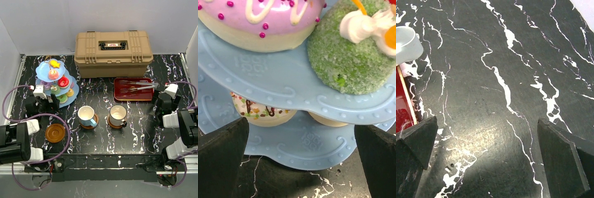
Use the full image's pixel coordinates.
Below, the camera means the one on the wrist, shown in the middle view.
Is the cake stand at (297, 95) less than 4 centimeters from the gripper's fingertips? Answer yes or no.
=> No.
